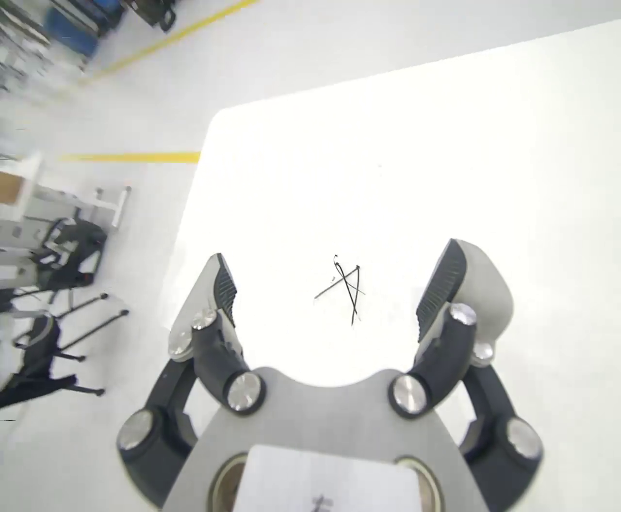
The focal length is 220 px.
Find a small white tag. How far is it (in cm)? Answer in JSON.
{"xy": [279, 479], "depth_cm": 4.3}
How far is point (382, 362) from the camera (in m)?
0.304
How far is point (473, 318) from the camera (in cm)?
7.3
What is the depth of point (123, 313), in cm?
182.5
